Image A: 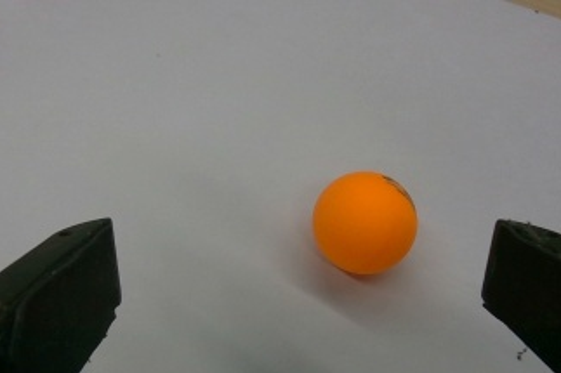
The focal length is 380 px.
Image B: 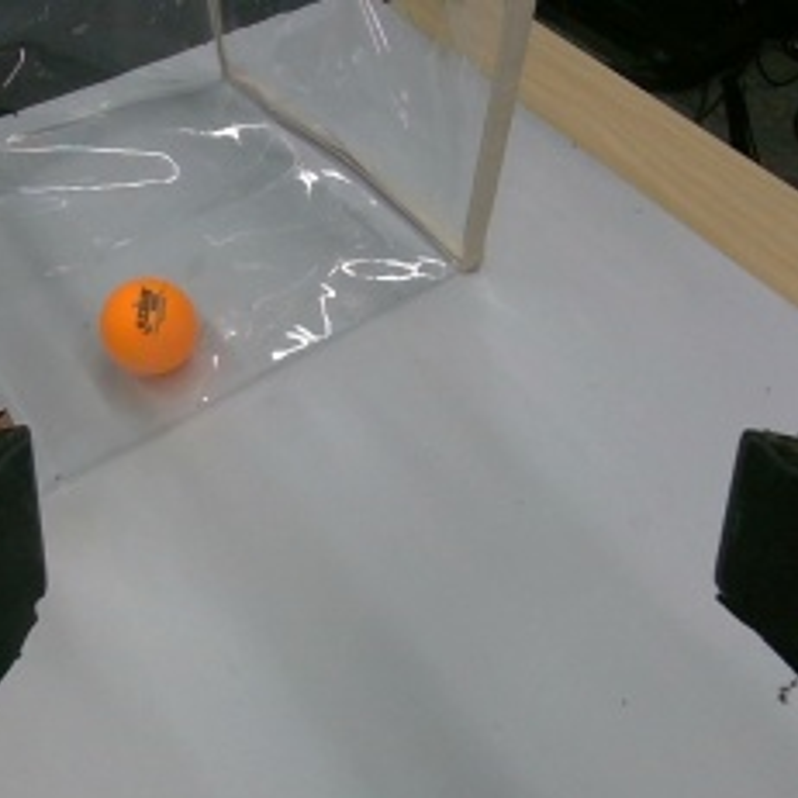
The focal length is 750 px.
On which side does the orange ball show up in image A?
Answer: right
